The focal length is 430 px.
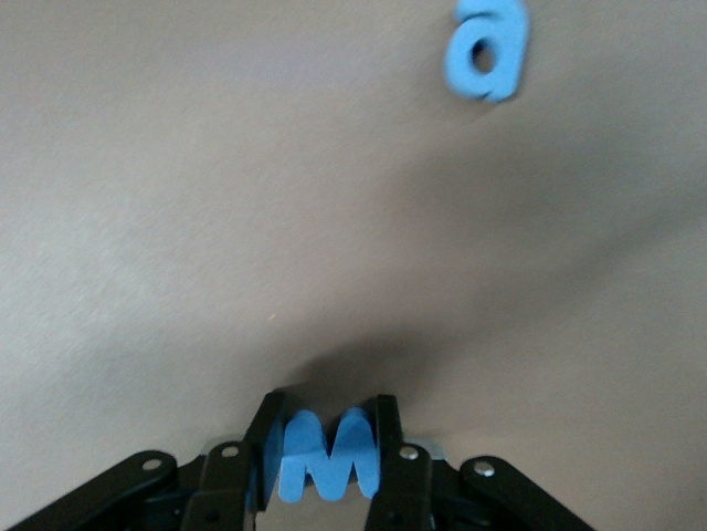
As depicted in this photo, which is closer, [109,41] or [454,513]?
[454,513]

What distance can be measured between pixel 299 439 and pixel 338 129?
107 millimetres

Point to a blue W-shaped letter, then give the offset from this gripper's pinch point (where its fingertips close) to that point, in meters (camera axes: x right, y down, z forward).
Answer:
(320,456), offset (-0.002, 0.001, -0.019)

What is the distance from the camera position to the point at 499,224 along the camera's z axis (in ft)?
0.494

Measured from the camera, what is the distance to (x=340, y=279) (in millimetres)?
152

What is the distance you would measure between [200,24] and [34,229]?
0.092m

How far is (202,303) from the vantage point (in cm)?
15.3

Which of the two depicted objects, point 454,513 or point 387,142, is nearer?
point 454,513

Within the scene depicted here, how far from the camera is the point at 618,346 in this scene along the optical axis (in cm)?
15.6

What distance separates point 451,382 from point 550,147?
0.295ft

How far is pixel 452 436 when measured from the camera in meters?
0.158

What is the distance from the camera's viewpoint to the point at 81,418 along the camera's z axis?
15.6 cm

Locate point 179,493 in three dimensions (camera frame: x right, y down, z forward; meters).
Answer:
(-0.044, 0.056, 0.106)

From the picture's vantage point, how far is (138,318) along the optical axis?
0.501 feet

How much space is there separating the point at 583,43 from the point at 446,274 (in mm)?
91

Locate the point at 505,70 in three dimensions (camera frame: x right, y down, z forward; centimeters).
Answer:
(4.8, -6.5, 13.9)

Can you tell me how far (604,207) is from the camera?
0.150 meters
